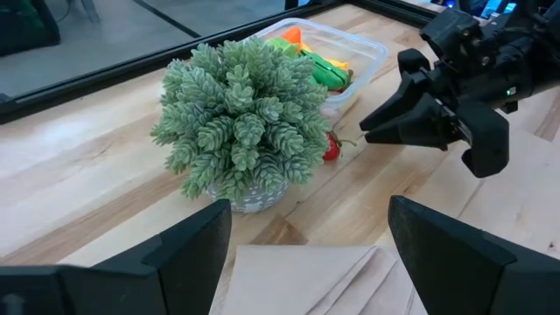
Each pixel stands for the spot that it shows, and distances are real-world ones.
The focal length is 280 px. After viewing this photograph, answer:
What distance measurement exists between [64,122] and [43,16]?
8.183 ft

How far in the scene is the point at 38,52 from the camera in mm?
2086

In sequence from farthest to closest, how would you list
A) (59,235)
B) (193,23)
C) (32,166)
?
(193,23), (32,166), (59,235)

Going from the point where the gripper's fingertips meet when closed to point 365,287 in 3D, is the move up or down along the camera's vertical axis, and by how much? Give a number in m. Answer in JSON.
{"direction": "down", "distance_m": 0.077}

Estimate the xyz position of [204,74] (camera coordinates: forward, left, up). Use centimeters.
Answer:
(19.0, 5.3, 5.8)

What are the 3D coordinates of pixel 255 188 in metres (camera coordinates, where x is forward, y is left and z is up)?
(0.235, 0.022, -0.023)

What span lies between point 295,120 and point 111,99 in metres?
0.306

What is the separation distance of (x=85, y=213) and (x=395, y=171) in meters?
0.324

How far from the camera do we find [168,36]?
2370mm

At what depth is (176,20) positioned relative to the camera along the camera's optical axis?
259.5cm

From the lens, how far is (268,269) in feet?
0.714

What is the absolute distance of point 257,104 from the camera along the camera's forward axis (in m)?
0.198

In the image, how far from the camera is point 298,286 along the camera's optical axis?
0.678 feet

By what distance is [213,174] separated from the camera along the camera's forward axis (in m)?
0.195

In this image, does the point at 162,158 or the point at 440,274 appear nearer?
the point at 440,274

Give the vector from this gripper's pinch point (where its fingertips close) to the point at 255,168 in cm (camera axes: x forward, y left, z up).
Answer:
(9.1, 2.9, 1.3)

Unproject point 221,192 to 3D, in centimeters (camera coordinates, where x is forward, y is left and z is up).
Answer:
(20.1, 4.3, -2.3)

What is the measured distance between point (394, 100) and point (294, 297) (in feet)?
0.764

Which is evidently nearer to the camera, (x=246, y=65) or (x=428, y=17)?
(x=246, y=65)

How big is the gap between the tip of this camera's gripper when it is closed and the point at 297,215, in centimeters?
17.2

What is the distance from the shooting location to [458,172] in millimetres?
329

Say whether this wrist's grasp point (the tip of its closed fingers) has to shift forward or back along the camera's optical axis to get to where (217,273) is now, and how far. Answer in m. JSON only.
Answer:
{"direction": "back", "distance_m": 0.019}

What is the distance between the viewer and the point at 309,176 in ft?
0.665

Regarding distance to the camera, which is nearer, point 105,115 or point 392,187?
point 392,187

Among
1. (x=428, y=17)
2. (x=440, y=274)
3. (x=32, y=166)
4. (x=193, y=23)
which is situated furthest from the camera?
(x=193, y=23)

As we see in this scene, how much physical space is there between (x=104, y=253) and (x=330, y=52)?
0.457 m

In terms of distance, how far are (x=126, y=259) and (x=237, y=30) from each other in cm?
53.9
